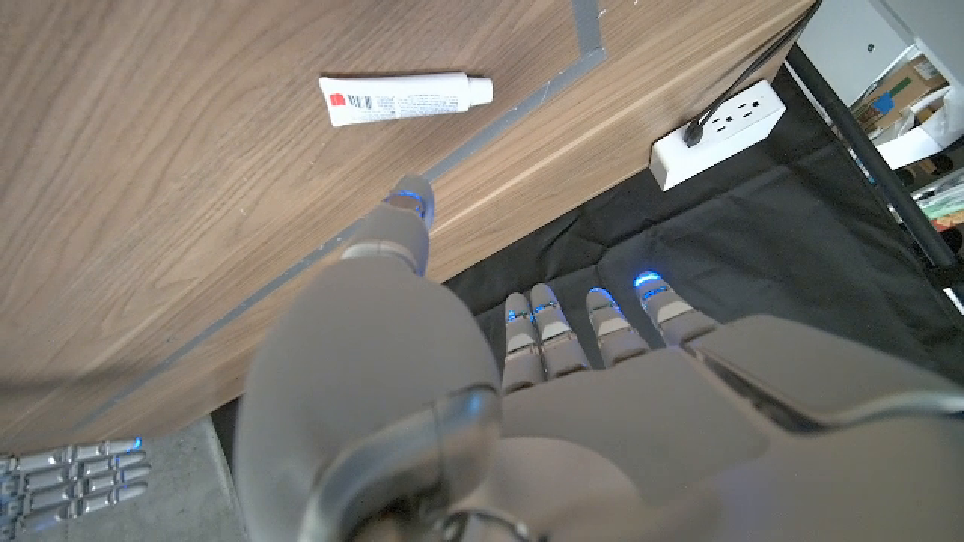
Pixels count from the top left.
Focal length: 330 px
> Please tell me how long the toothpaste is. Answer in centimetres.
Approximately 11.9 cm.
